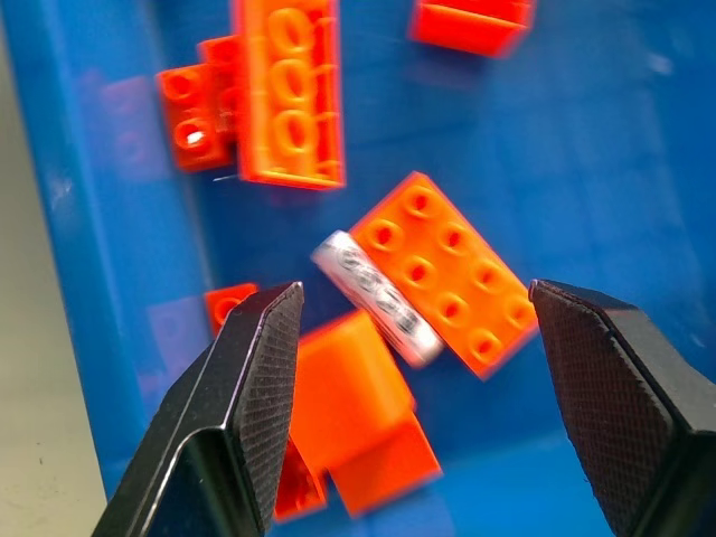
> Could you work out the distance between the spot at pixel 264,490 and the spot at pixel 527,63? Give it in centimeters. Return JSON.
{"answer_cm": 15.9}
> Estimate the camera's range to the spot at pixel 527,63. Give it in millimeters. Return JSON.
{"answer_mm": 157}
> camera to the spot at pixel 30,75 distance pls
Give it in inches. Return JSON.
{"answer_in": 3.1}
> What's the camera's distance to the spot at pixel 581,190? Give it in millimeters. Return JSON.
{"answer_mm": 158}
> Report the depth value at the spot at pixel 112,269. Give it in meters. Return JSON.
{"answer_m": 0.083}
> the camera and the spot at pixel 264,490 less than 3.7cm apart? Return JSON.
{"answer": false}
